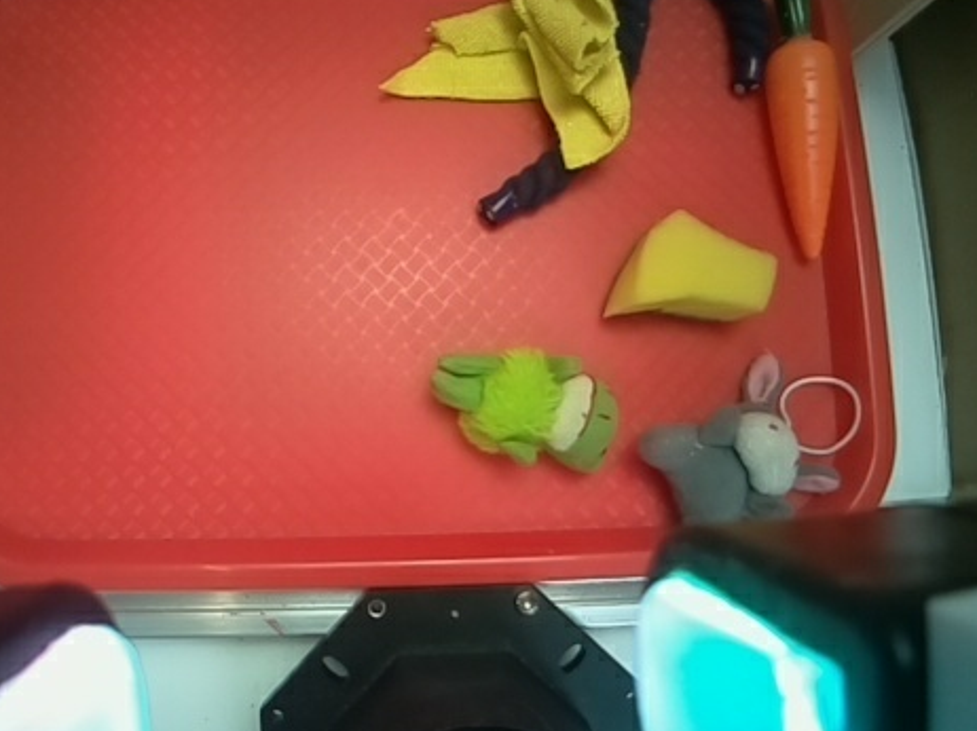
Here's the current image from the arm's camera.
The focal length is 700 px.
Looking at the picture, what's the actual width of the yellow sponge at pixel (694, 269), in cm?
4.2
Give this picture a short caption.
Toys and a cloth on a tray
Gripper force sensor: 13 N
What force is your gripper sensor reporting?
13 N
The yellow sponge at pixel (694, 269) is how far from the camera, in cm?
28.1
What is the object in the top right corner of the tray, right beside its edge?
It is a toy carrot.
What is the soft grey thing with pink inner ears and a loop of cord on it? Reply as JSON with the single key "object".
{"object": "plush toy animal"}
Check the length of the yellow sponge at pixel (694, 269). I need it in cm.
6.4
